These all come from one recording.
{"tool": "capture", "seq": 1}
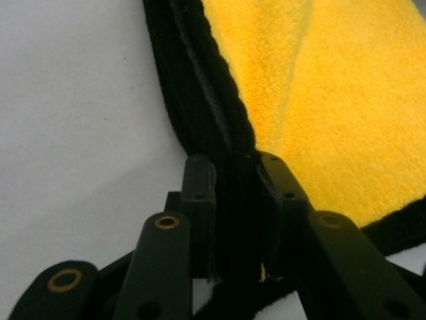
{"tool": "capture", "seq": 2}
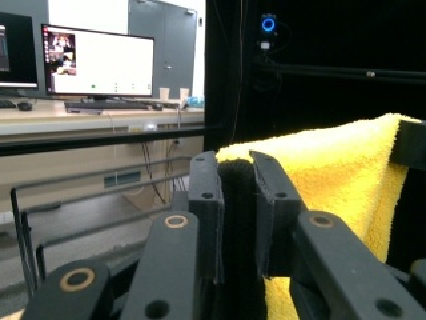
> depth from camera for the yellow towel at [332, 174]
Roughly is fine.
around 5 inches
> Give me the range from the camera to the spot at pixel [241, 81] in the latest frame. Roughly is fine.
around 57 inches
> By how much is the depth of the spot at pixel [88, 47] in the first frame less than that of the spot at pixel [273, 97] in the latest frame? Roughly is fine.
54 inches
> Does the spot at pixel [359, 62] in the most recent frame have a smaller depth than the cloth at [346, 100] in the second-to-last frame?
nope
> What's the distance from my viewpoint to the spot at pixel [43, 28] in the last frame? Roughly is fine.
around 57 inches
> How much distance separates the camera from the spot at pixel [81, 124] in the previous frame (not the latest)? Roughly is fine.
around 5 inches
